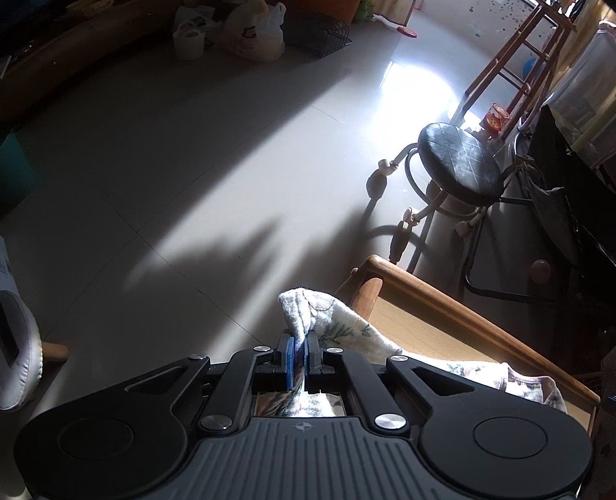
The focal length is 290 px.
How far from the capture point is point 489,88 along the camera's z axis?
178.5 cm

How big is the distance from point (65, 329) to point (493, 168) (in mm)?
1352

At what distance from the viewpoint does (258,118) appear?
101.9cm

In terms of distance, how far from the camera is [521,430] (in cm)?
4.4

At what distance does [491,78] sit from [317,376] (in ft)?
6.096

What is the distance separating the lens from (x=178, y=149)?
889 mm

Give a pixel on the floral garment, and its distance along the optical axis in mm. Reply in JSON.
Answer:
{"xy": [340, 332], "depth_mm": 155}

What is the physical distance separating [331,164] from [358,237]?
0.929 ft

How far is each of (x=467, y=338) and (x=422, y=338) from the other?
0.195 ft

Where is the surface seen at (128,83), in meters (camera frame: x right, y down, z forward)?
(-0.828, -0.787, 1.020)

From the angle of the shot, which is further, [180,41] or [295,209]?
[180,41]

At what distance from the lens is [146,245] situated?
728 mm

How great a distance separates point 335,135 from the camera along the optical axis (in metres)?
1.050

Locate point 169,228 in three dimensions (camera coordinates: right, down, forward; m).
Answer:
(-0.386, -0.062, 0.762)

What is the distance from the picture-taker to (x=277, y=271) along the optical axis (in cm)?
77.0

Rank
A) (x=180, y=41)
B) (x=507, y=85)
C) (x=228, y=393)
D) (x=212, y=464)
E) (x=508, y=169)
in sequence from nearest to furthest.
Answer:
(x=212, y=464) → (x=228, y=393) → (x=508, y=169) → (x=180, y=41) → (x=507, y=85)

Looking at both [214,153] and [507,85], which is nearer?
[214,153]

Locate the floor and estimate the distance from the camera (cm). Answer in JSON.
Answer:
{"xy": [419, 85], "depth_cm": 144.6}

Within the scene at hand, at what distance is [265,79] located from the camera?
3.784 ft
